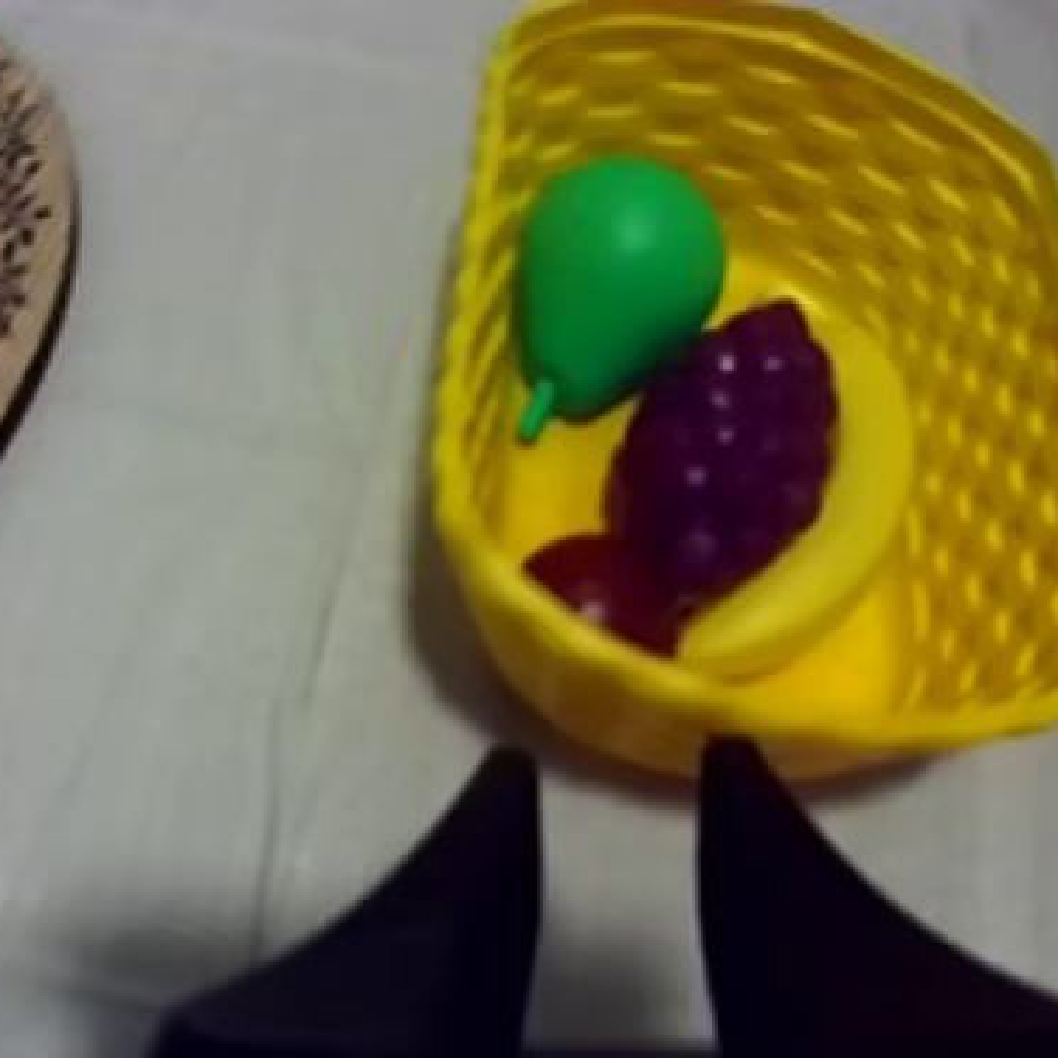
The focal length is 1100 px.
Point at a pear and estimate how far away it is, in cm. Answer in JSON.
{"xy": [617, 265], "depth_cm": 30.6}
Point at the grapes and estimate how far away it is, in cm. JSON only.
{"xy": [724, 445], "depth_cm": 29.0}
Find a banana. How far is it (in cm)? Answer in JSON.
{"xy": [848, 536], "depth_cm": 33.3}
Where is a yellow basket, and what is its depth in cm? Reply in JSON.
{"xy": [1042, 423], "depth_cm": 31.0}
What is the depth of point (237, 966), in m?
0.247
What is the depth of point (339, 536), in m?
0.305
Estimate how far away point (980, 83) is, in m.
0.495
